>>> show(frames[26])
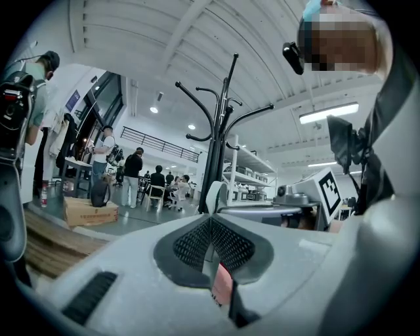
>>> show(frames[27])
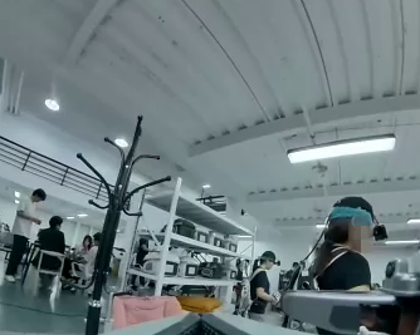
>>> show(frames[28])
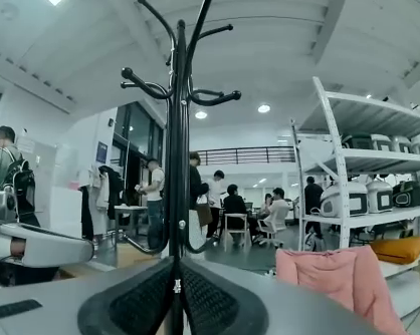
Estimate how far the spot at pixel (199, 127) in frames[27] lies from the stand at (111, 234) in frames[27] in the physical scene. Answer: Around 2.12 meters.
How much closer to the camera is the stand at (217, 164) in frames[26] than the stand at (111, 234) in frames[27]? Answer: 0.33 meters.
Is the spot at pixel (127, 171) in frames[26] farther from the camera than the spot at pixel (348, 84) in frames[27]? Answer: Yes.
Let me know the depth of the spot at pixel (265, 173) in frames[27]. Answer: Around 3.39 meters.
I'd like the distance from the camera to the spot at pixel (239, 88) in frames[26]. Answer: Around 1.47 meters.
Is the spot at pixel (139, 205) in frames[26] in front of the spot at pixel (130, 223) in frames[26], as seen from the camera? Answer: No.
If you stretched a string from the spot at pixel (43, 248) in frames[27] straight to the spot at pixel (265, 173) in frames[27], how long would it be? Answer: Around 3.87 meters.
